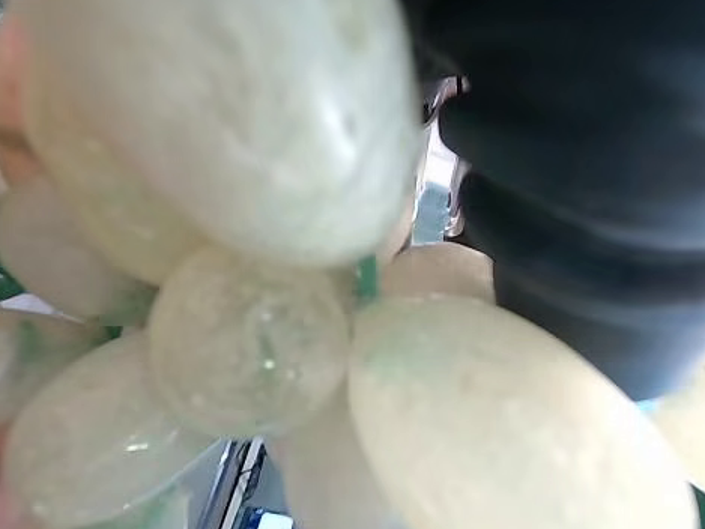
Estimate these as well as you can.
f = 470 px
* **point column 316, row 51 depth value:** 2.0 inches
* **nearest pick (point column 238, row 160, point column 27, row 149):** point column 238, row 160
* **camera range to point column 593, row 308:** 2.3 inches
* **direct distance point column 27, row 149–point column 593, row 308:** 3.5 inches
